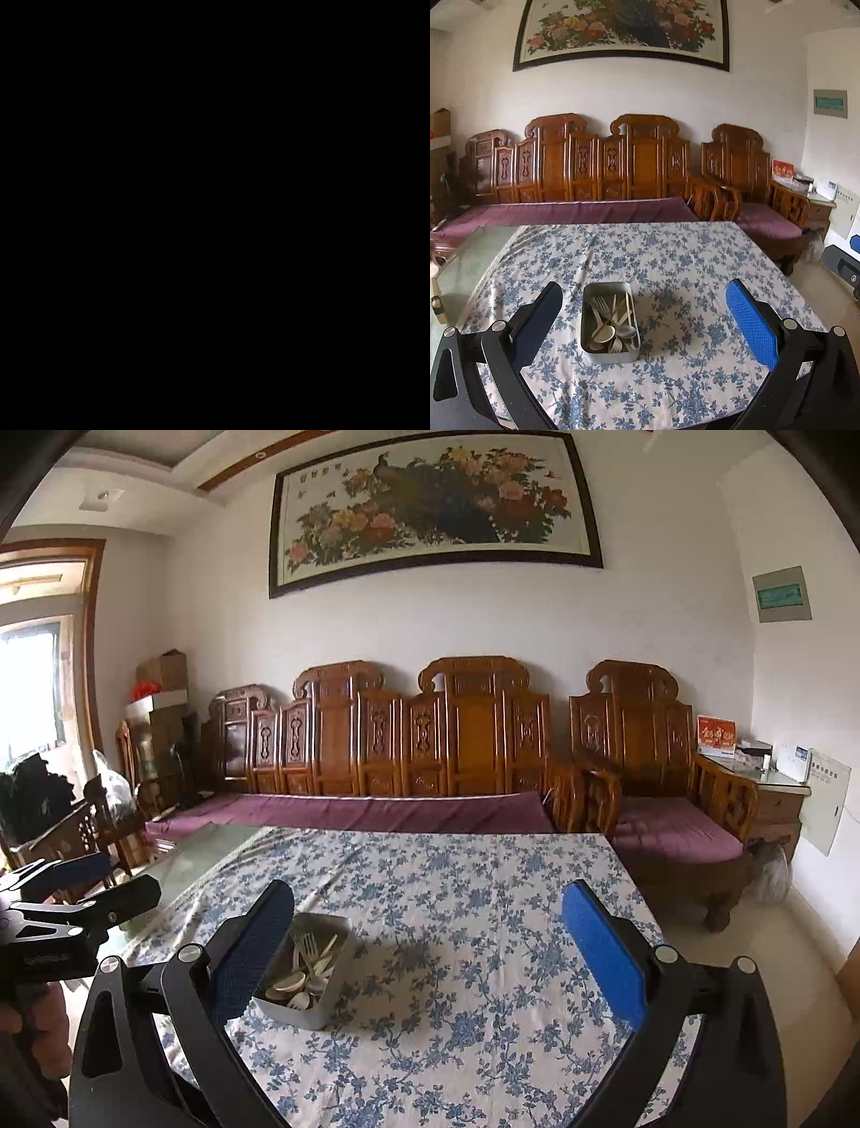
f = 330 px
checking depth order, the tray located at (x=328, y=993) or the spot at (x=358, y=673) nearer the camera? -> tray located at (x=328, y=993)
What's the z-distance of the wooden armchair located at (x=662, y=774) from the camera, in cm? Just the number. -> 132
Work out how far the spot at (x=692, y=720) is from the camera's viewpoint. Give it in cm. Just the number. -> 127
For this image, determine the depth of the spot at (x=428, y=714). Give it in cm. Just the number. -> 154
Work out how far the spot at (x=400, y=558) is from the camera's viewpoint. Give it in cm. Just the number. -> 136
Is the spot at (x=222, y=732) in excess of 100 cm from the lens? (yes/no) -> yes
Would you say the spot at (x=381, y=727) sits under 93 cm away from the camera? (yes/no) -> no
